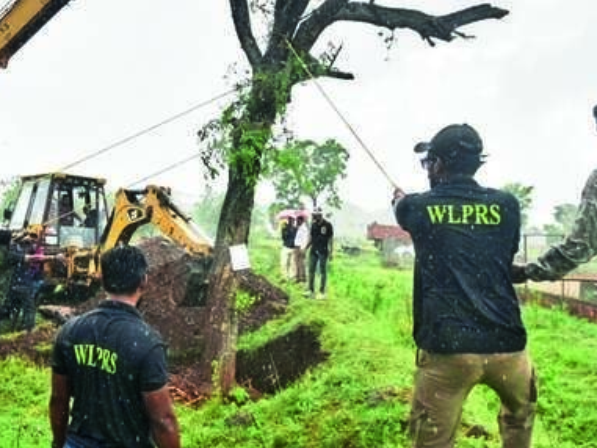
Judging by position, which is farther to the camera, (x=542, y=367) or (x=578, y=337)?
(x=578, y=337)

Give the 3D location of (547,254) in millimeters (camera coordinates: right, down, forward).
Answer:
(1013, 116, 3145)

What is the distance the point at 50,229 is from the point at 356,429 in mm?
7016

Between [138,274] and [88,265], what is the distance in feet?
27.1

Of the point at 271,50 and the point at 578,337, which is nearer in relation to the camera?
the point at 271,50

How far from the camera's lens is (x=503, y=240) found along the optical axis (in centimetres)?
312

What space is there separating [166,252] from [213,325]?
8789mm

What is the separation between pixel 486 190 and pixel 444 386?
86 cm

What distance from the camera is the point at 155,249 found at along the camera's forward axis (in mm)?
15503

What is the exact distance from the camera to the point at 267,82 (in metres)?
5.75

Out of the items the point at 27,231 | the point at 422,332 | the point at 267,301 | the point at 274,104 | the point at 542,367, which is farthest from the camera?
the point at 267,301

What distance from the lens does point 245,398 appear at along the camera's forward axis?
622cm

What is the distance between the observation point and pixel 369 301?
12506mm

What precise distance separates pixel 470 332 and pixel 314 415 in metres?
2.54

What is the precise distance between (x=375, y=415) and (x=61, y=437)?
2.78m

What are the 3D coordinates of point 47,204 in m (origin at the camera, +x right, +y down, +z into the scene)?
(-4.00, -0.31, 10.16)

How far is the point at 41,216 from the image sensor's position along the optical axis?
33.5 feet

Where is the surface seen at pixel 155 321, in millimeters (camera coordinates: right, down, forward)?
(-2151, 1427, 9824)

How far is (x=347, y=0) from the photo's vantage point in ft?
19.5

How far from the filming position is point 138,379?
2.40 metres

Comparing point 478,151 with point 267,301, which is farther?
point 267,301

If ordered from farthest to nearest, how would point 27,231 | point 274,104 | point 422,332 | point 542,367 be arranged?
point 27,231
point 542,367
point 274,104
point 422,332

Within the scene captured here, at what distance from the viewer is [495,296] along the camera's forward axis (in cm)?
306
